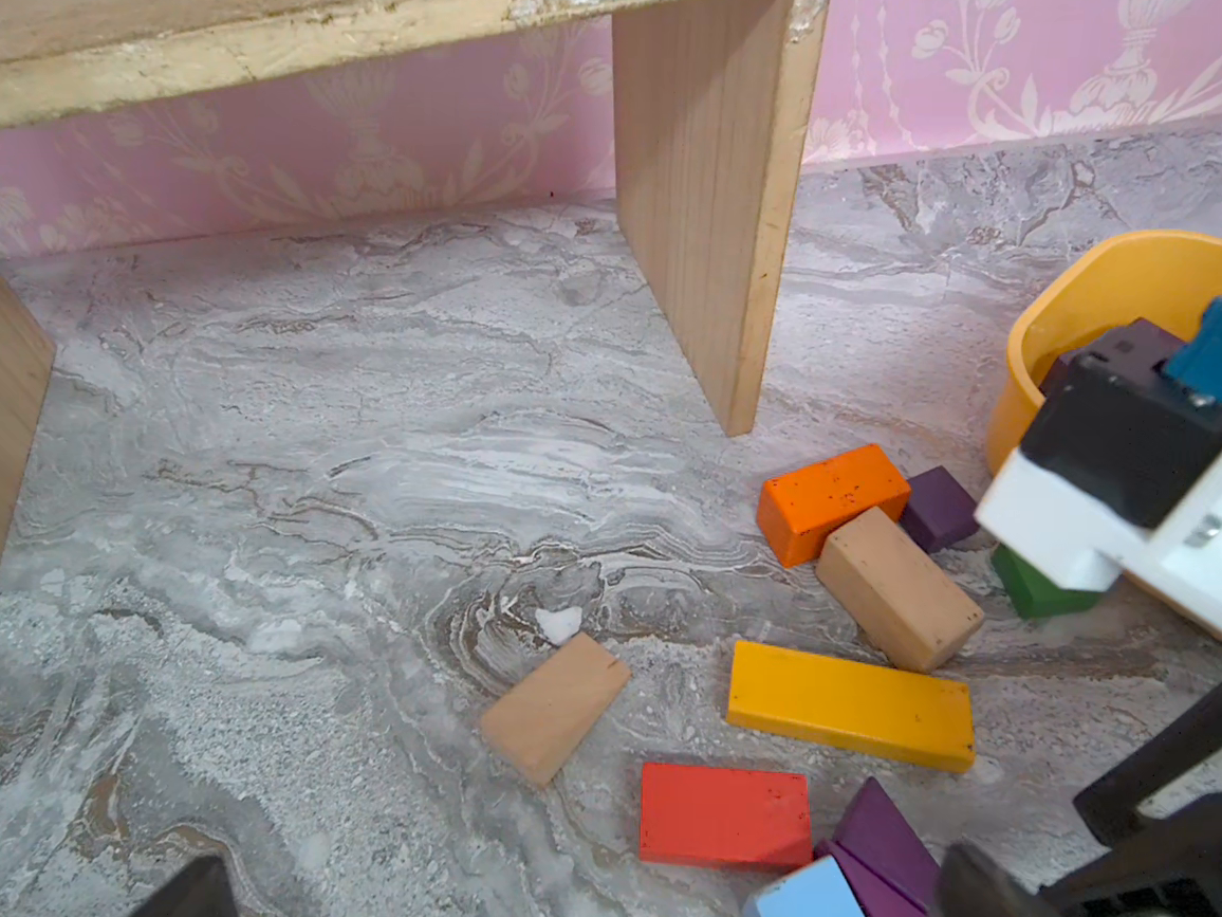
the red block seen at 724,818 real-world length:
0.059 meters
the yellow bar span across:
0.031 meters
farther target (the orange block seen at 809,500, the yellow bar):
the orange block
max dimension of the yellow bar:
0.090 meters
estimated 3D distance, the yellow bar seen at 880,712 to the red block seen at 724,818:
0.072 meters
